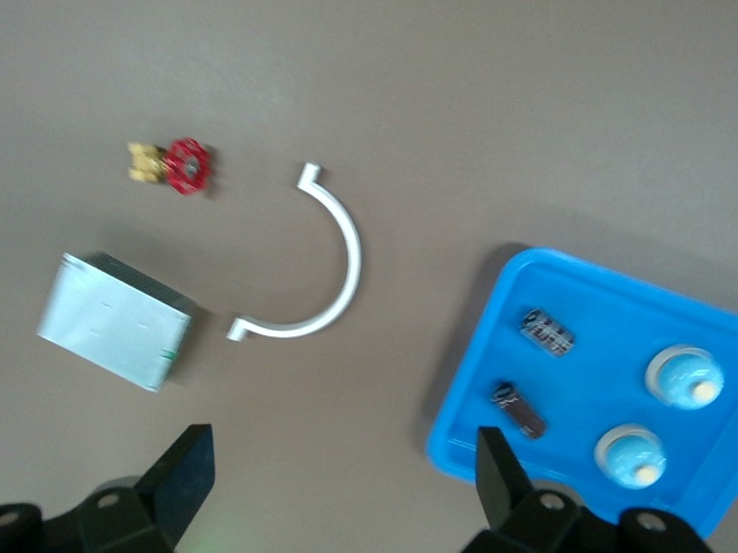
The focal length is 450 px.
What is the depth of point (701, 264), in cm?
44.8
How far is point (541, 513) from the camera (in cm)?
10.0
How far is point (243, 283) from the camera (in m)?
0.47
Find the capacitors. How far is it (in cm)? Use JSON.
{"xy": [548, 332], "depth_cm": 43.9}
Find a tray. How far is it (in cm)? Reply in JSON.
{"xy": [464, 429], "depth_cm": 50.0}
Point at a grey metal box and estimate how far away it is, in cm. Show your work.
Pixel: (113, 320)
Opposite edges: (53, 285), (179, 348)
Size in pixels = √((179 − 53)² + (348 − 285)²) = 141 px
True size ≈ 13.7 cm
Depth = focal length × true size ÷ size in pixels = 450 × 13.7 ÷ 141 = 43.7 cm
